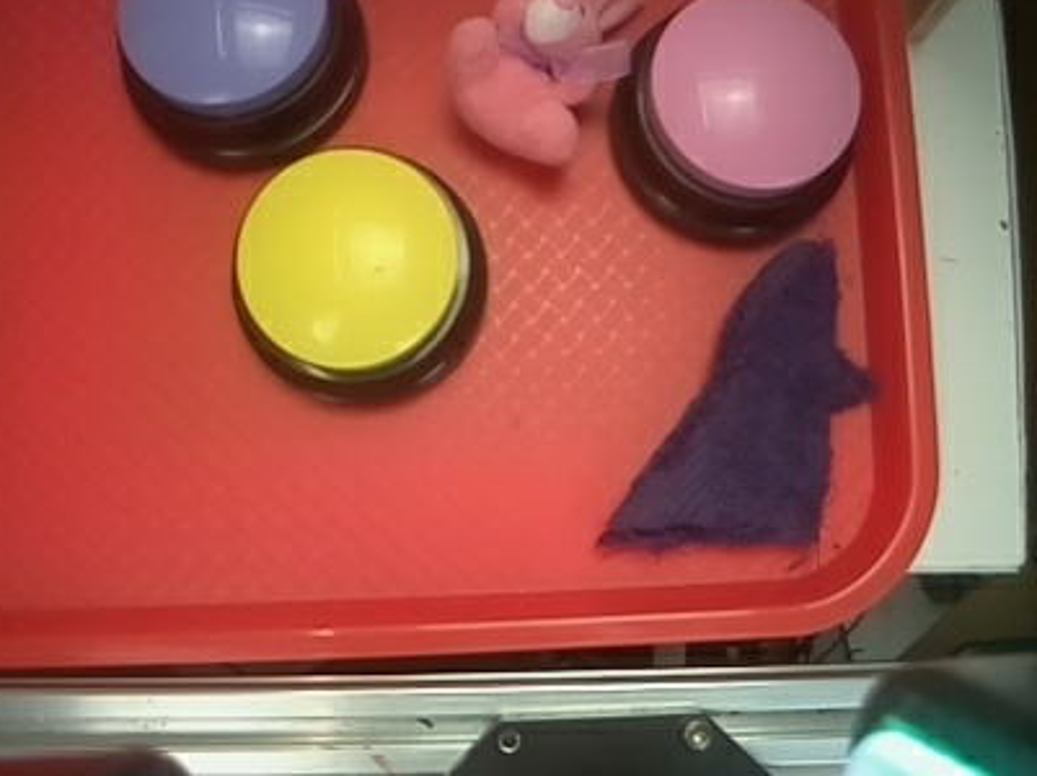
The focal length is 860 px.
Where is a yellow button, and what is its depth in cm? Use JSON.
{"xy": [355, 259], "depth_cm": 25.7}
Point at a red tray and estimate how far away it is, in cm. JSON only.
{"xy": [68, 513], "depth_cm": 28.8}
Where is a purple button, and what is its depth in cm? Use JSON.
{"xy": [228, 11], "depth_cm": 26.6}
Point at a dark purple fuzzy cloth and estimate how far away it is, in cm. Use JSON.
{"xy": [753, 425], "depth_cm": 28.9}
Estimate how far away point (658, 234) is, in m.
0.299
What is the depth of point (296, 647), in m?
0.278
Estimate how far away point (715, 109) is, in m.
0.269
